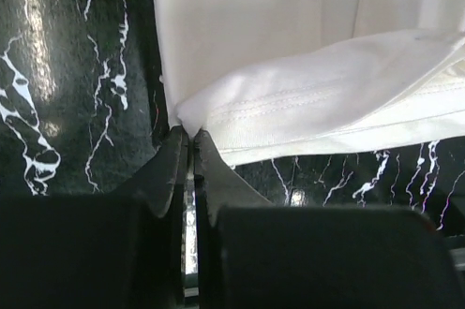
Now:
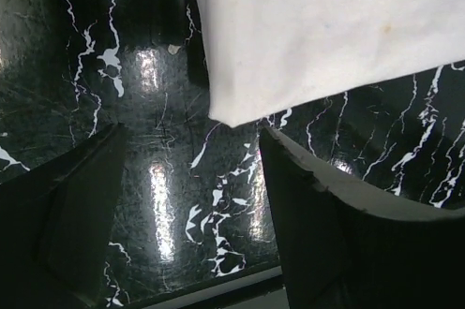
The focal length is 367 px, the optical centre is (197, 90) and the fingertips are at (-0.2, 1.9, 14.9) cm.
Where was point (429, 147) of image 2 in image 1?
[387, 180]
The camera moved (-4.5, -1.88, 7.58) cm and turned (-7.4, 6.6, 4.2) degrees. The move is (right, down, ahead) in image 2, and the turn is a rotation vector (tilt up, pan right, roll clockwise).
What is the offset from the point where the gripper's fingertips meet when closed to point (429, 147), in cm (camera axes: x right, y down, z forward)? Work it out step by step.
Same point in image 1: (387, 180)
Lens distortion: small
Corrected for the turn = (387, 180) rotated by (7.4, -6.6, -4.2) degrees = (337, 116)
Parallax in x = 337 - 429 = -92 px
Pixels from centre = 337 - 197 = 140 px
Depth = (focal length * move right - pixels from centre * move ahead) / parallax = (367 * (-4.5) - 140 * 7.58) / (-92) = (-1651.5 - 1061.2) / (-92) = -2712.7 / (-92) = 29.5 cm
Right of the camera ≈ 19.0 cm
Down from the camera ≈ 4.6 cm
From the fingertips = (right, down, depth) - fingertips = (19.0, 4.6, 29.5) - (-0.2, 1.9, 14.9) = (19.2, 2.7, 14.6) cm
Is that point where the fingertips would close? no
